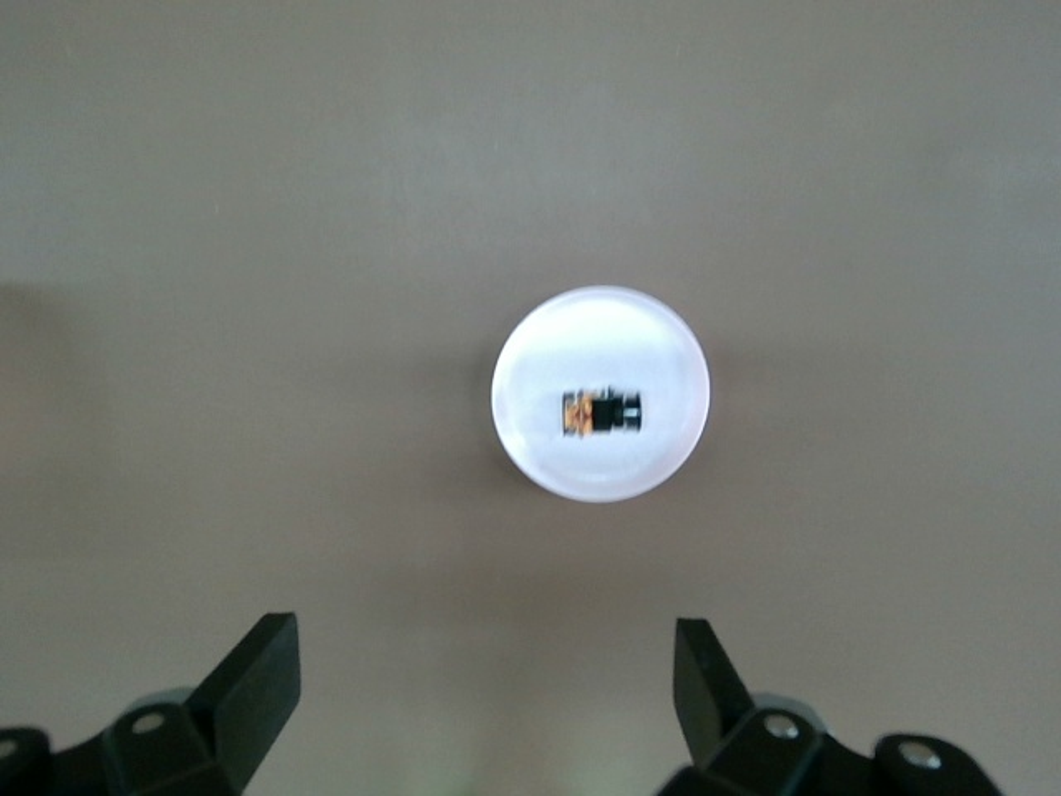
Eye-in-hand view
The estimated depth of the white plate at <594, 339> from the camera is 551 mm.
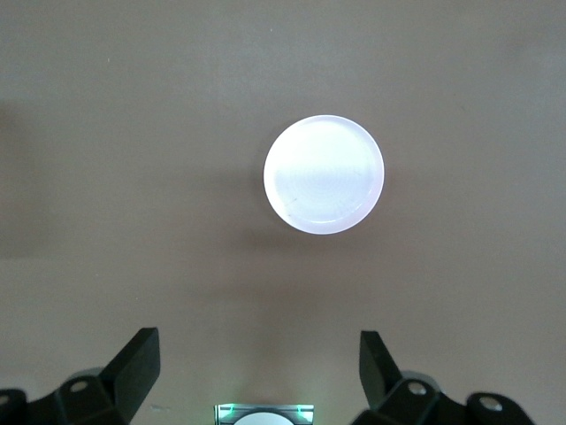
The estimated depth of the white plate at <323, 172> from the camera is 541 mm.
